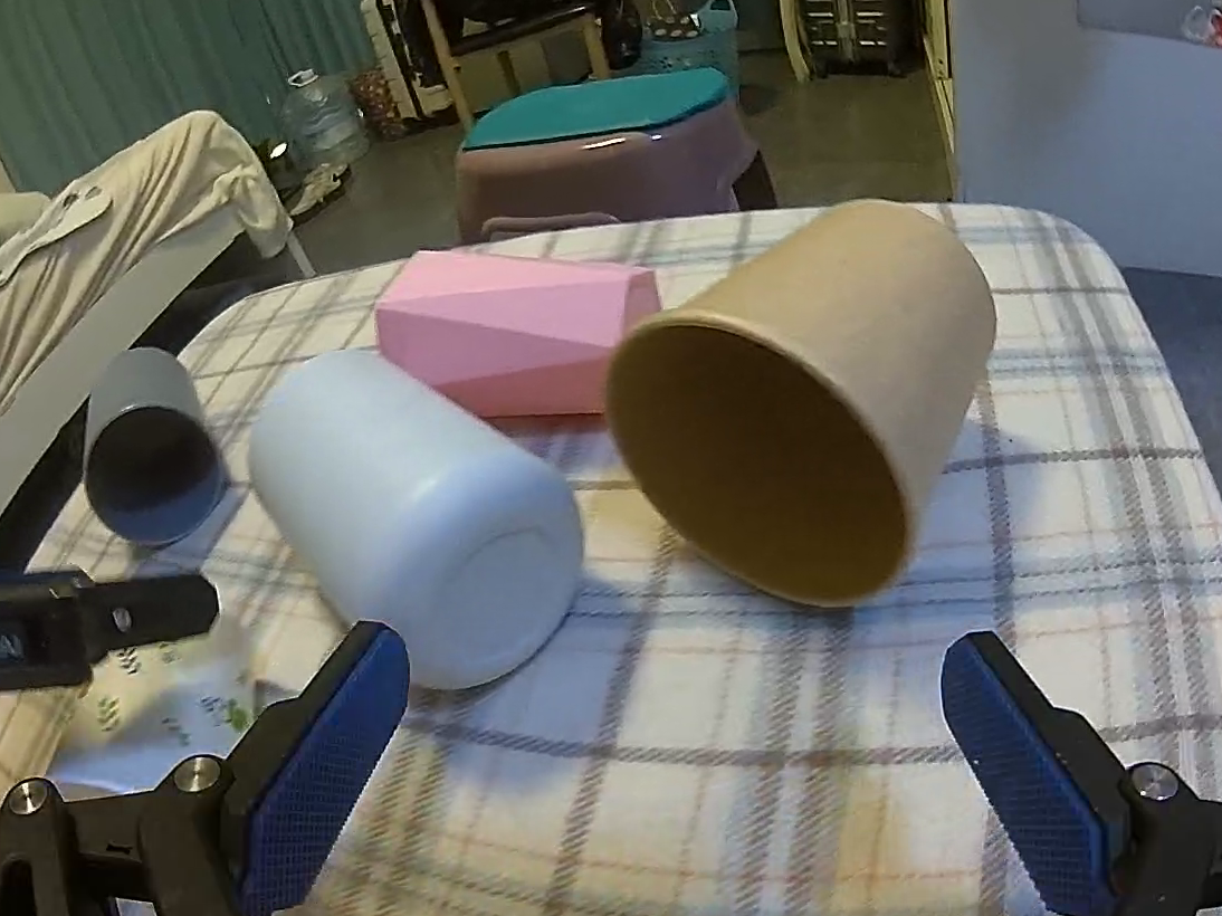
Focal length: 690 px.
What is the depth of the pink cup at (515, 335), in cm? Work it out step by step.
Physical size: about 5.8 cm
Opposite edges: (508, 418), (522, 257)
Size in the image = sqrt((522 - 508)^2 + (418 - 257)^2) = 162 px
Distance = focal length * physical size / size in the image = 690 * 5.8 / 162 = 24.7 cm
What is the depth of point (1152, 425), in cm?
19.6
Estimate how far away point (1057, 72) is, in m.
0.835
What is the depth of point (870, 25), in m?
1.817
